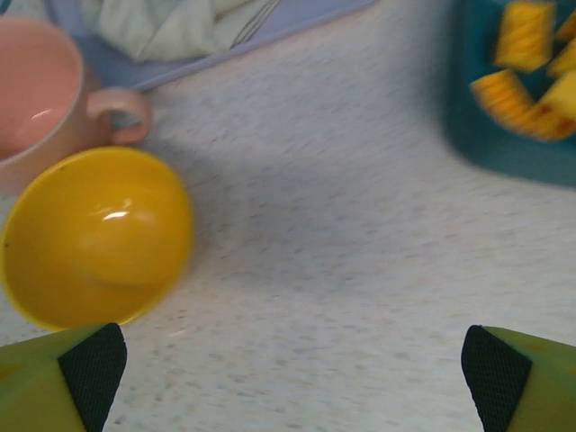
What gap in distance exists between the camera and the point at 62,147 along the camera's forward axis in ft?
0.693

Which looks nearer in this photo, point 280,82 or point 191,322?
point 191,322

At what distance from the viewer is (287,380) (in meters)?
0.223

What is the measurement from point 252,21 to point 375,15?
0.117 m

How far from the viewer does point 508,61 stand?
281 mm

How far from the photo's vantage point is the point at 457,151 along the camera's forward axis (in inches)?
10.71

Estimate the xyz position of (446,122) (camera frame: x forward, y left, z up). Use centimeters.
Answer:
(28.5, -13.0, 7.6)

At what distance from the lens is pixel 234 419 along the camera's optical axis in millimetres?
215

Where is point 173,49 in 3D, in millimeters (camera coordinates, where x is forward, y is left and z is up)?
(293, 97, 140)

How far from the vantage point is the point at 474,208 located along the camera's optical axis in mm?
260

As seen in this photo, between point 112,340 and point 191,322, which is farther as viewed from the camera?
point 191,322

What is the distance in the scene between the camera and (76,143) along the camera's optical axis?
0.218 meters

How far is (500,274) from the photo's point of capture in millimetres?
243

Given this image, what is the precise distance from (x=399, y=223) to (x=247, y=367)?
0.477 feet

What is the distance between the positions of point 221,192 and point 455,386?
0.207 metres

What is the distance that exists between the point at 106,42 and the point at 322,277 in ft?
0.927
